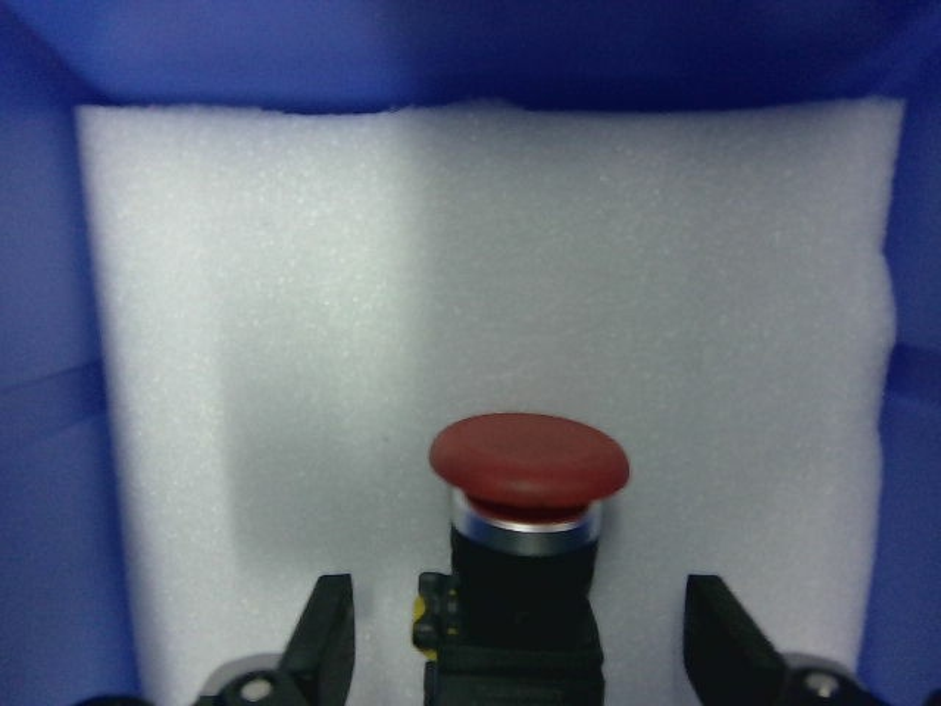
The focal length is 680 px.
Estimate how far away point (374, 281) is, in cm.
16.4
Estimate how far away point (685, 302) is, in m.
0.166
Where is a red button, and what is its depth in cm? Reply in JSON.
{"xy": [524, 462], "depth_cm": 14.0}
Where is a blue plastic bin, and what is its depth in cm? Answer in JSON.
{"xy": [288, 55], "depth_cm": 14.2}
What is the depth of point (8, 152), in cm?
13.6
